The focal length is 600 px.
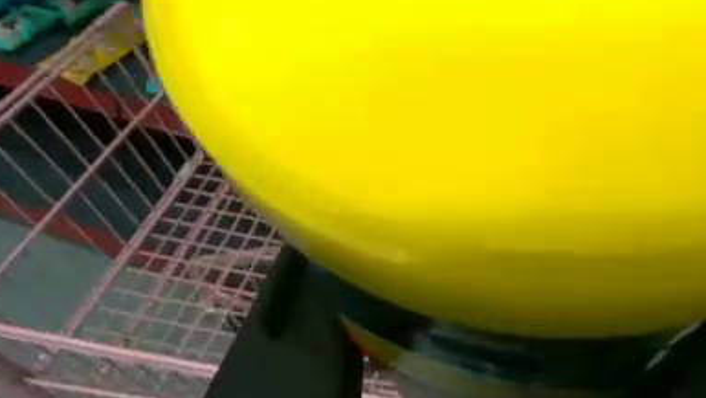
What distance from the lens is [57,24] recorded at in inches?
46.18

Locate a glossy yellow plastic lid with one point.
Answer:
[556,63]

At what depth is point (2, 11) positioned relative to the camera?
120.7cm

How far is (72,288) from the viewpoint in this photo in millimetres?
1398

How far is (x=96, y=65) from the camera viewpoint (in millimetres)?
1063
